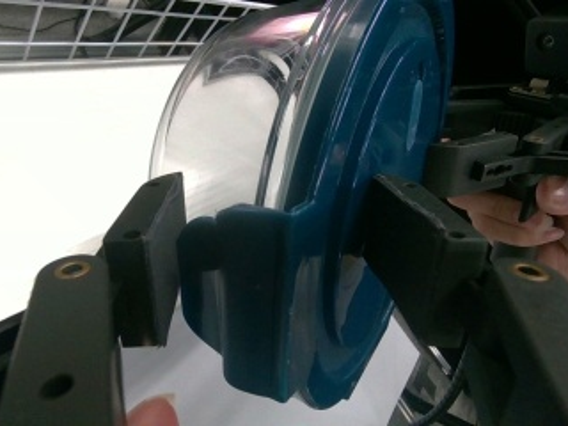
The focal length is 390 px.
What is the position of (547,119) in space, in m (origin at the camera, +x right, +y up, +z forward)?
(0.135, 0.048, 0.209)

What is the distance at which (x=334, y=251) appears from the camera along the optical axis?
102 mm

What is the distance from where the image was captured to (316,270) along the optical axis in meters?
0.099

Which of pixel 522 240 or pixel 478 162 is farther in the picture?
pixel 522 240

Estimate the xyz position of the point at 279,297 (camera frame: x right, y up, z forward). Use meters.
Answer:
(-0.001, -0.019, 0.089)

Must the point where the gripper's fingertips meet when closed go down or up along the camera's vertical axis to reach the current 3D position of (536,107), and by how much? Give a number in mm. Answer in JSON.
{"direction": "up", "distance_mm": 51}

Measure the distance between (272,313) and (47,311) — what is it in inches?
1.87

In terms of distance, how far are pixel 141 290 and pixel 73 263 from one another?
14 millimetres

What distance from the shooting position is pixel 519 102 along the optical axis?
220 millimetres

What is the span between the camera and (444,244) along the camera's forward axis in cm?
8.0

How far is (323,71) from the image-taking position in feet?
0.307

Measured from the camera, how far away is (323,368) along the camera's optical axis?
0.413ft

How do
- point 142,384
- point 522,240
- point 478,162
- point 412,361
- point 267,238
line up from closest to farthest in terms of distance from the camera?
point 267,238 → point 478,162 → point 522,240 → point 142,384 → point 412,361

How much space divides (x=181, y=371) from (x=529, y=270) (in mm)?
364

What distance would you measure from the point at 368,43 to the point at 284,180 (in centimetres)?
3.9

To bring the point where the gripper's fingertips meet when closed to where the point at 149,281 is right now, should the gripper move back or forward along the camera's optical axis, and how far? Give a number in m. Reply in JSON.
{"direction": "back", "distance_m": 0.031}

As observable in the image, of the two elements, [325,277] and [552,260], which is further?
[552,260]

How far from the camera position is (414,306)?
9.2 centimetres

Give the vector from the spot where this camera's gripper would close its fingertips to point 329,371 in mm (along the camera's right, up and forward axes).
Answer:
(19, -58, 24)

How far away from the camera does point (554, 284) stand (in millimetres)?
72

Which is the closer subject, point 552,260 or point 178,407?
point 552,260

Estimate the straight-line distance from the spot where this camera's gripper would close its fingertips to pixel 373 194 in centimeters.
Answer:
3.0

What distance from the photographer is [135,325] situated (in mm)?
80

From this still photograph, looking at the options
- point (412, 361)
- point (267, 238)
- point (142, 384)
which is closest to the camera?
point (267, 238)

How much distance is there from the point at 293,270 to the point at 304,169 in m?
0.024

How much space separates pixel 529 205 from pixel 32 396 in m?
0.227

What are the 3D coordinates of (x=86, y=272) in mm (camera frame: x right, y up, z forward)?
(-38, -11, 71)
